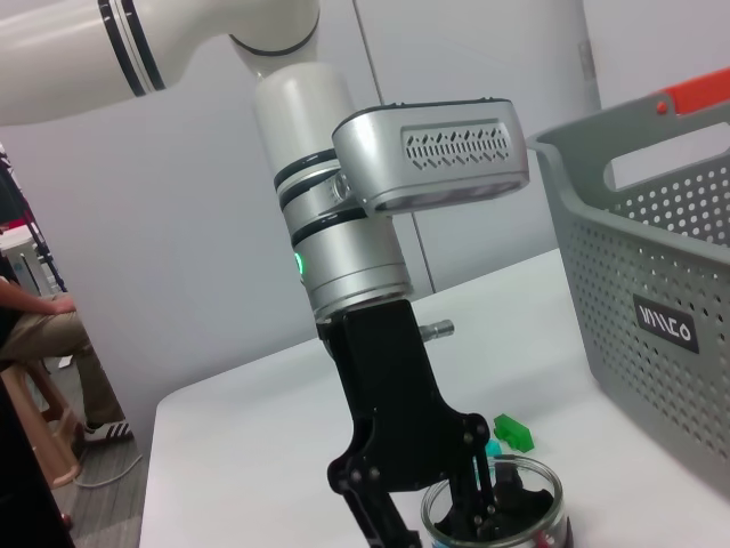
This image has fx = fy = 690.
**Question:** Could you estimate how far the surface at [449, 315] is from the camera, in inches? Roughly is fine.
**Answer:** Somewhere near 30in.

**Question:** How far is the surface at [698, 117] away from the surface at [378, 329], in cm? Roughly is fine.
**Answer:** Estimated: 35cm.

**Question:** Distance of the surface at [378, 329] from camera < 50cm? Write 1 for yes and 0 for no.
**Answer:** 1

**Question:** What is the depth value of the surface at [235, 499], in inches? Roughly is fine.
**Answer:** 22in.

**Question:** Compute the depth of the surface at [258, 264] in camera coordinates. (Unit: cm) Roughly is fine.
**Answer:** The camera is 83cm from the surface at [258, 264].

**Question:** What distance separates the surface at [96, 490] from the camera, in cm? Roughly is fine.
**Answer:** That's 240cm.

